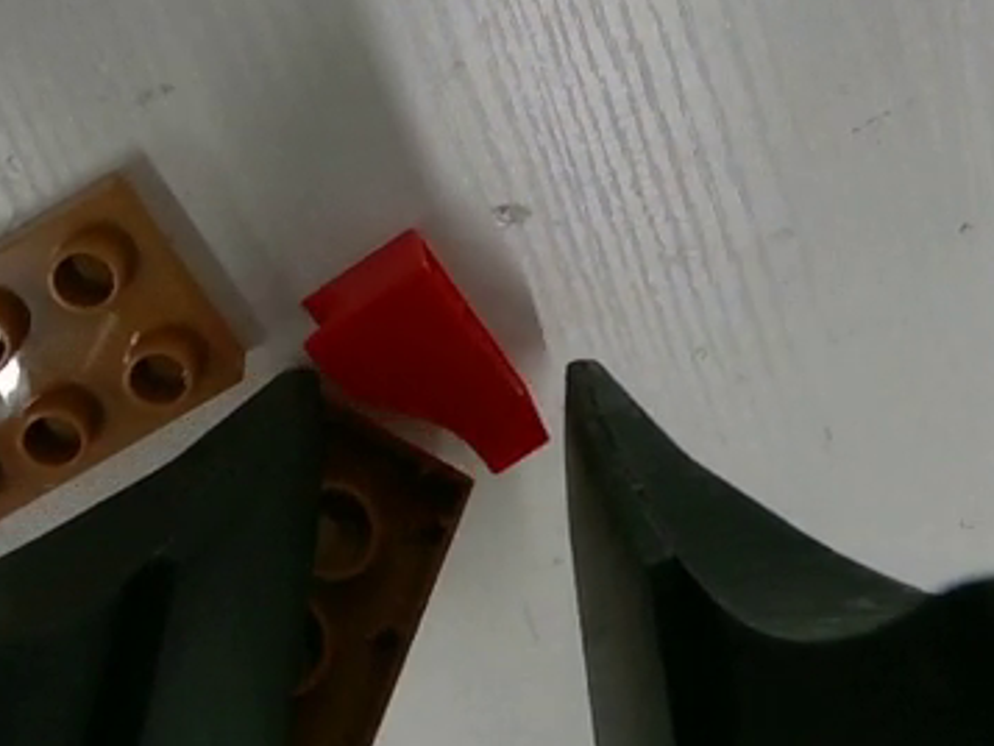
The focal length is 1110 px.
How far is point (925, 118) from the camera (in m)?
0.160
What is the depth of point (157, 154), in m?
0.144
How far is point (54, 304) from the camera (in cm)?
13.9
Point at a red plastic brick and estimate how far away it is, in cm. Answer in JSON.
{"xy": [405, 343], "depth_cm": 14.4}
